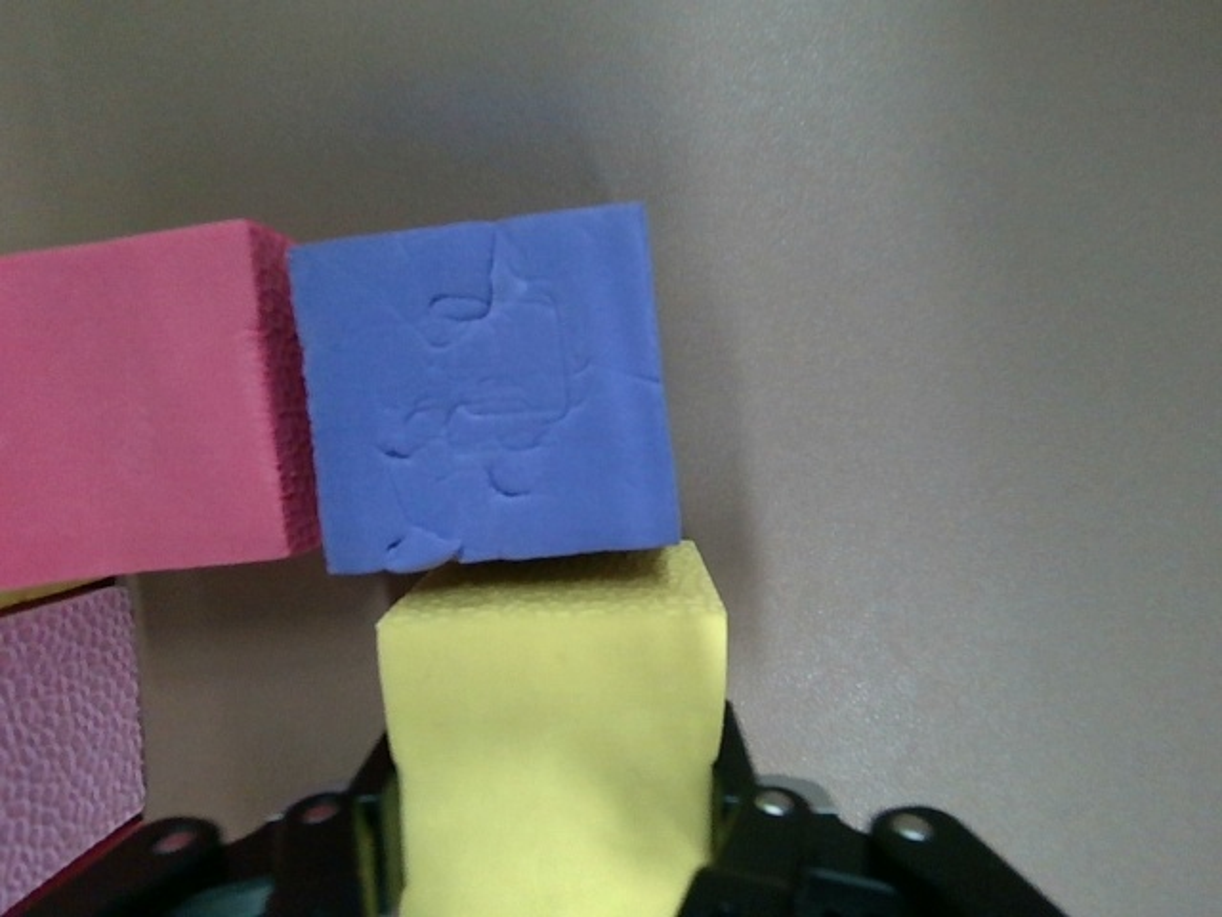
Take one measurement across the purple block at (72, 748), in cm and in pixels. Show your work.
Physical size ≈ 6.1 cm
Edges: (72, 595), (72, 858)
Size in pixels = 858 - 595 = 263 px
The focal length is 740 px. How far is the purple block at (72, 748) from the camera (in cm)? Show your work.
Depth = focal length × physical size / size in pixels = 740 × 6.1 / 263 = 17.2 cm
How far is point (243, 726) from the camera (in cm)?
19.4
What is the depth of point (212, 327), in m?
0.130
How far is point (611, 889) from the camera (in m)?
0.130
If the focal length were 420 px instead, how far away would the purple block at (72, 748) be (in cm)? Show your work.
Depth = focal length × physical size / size in pixels = 420 × 6.1 / 263 = 9.7 cm
